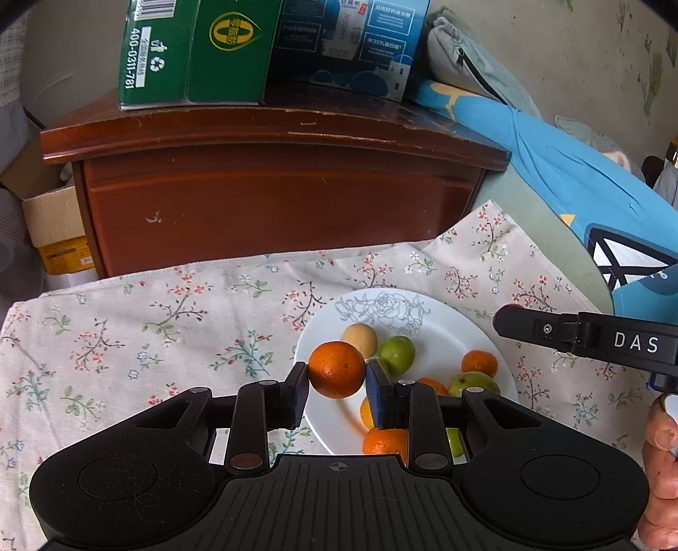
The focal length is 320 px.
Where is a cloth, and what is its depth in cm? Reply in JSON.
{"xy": [90, 354], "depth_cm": 20.4}
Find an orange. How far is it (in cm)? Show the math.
Position in the image: (335, 364)
Edge pixels: (336, 341), (336, 398)
Size in the image = 398 - 341 = 57 px
Physical size ≈ 2.7 cm
Depth = focal length × physical size / size in the image = 320 × 2.7 / 57 = 15.2 cm
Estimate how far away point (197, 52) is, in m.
0.155
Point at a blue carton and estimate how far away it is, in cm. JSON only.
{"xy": [351, 45], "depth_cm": 37.5}
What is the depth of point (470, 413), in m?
0.083
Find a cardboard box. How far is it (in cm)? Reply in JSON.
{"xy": [187, 50], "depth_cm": 15.2}
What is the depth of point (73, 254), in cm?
33.4
